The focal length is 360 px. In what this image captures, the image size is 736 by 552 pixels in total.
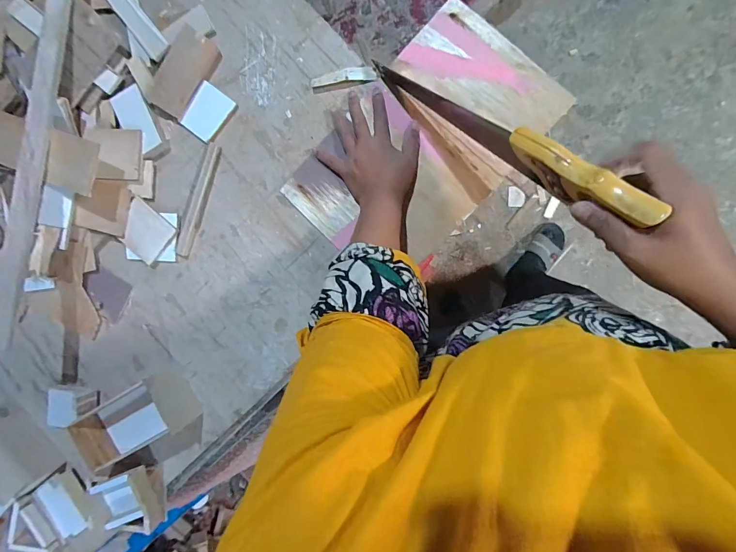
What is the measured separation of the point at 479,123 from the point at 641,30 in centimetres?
100.5

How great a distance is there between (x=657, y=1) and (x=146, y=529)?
5.587ft

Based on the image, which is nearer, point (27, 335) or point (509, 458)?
point (509, 458)

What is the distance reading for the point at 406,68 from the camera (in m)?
0.500

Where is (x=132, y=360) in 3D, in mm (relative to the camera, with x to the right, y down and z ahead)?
(-379, 136, 583)

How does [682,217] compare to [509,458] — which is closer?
[509,458]

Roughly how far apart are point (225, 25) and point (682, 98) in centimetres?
122.2

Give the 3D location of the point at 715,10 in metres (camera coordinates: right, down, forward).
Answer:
(0.967, -0.739, 1.010)

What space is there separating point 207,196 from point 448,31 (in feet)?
1.361

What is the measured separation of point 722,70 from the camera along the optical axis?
1023 mm

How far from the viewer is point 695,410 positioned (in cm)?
19.9

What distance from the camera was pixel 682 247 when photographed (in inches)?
10.20

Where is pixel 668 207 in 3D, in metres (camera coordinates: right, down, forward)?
(0.214, -0.049, 0.259)

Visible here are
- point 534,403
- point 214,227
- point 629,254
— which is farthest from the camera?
point 214,227

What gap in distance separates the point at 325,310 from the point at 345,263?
63 mm

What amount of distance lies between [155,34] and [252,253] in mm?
347

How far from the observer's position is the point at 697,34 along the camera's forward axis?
1025 millimetres

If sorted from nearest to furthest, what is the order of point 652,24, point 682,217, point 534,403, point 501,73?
point 534,403 < point 682,217 < point 501,73 < point 652,24

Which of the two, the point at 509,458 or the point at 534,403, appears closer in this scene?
the point at 509,458

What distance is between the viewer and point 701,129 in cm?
103.4

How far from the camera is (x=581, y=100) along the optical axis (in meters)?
1.086

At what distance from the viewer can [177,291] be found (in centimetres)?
57.2

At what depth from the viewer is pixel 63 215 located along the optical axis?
55.2 centimetres
